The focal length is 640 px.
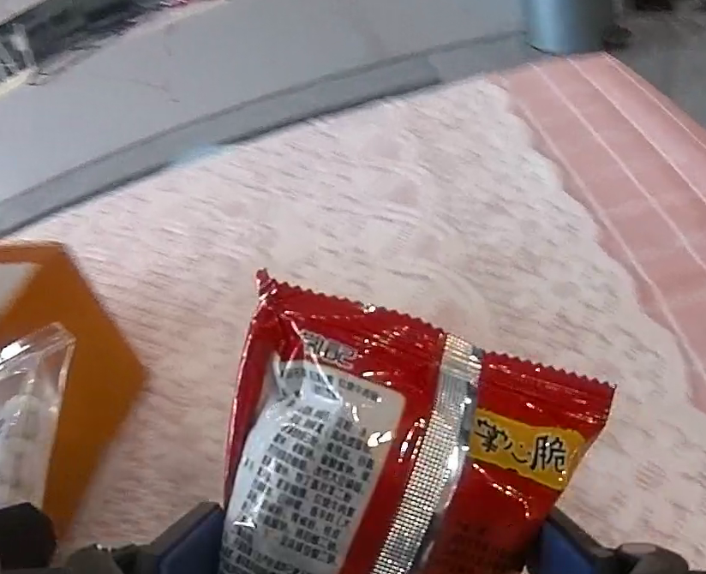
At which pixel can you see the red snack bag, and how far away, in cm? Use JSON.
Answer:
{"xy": [388, 472], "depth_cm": 11.6}

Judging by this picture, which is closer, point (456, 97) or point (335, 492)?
point (335, 492)

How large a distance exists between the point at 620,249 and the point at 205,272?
0.938ft

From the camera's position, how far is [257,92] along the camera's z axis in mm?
1707

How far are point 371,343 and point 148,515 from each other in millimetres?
245

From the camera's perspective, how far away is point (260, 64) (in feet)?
5.429

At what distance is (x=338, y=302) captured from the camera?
0.434 feet

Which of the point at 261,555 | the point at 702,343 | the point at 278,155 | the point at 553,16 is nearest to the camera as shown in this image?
the point at 261,555

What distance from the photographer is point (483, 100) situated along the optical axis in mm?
554

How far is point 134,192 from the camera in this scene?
0.599 meters

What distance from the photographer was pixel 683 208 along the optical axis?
0.387 m

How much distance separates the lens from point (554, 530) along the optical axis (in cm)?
11.1

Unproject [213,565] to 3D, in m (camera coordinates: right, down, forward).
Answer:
(-0.028, 0.055, 0.118)

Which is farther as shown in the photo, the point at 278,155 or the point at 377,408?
the point at 278,155

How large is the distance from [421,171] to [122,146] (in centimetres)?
147.9

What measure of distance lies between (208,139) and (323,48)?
38.9 centimetres

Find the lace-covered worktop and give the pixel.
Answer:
[354, 215]

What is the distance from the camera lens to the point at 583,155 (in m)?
0.458

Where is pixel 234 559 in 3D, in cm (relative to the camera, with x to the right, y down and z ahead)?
(-2.4, 5.3, 11.6)
